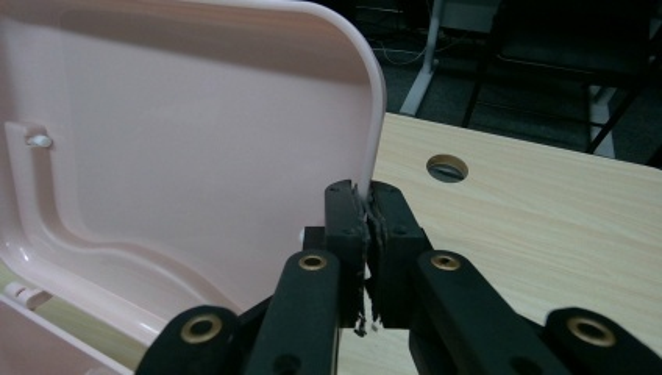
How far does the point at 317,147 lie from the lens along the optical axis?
155mm

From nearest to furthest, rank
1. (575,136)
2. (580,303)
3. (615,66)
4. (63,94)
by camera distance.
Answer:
(63,94) → (580,303) → (615,66) → (575,136)

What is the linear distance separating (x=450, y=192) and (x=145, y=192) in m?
0.310

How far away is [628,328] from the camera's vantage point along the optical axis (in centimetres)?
28.3

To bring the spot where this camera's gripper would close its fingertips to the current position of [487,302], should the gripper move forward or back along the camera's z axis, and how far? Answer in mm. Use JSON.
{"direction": "back", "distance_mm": 53}

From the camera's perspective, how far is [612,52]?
38.45 inches

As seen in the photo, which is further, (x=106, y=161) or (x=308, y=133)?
(x=106, y=161)

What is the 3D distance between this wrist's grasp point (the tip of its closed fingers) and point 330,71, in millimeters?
59

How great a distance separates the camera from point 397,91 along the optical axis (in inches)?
64.31

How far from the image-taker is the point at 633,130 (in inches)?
55.75

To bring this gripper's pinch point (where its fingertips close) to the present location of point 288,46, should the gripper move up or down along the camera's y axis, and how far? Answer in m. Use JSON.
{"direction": "up", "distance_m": 0.065}

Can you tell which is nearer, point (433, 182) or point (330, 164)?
point (330, 164)

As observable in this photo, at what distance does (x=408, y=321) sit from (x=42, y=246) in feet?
0.794

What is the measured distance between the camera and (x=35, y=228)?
214mm

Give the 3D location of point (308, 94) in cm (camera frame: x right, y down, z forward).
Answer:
(-1.0, -4.0, 14.8)

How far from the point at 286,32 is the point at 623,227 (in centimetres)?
39.9

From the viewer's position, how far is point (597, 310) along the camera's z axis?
0.294 m

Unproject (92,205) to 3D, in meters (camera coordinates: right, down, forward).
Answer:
(-0.152, 0.012, 0.216)

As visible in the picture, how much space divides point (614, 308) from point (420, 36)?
1.923 m

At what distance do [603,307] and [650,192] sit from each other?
0.570ft

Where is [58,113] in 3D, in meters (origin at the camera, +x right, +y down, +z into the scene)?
(-0.167, -0.045, 0.207)

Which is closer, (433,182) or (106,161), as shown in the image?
(106,161)

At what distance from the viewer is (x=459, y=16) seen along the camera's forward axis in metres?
1.435

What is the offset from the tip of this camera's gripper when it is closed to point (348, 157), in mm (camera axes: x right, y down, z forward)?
(-1, -19, 33)

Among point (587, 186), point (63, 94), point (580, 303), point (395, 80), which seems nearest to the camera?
point (63, 94)

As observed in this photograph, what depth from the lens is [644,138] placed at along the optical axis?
1.386m

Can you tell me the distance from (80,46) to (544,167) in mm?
462
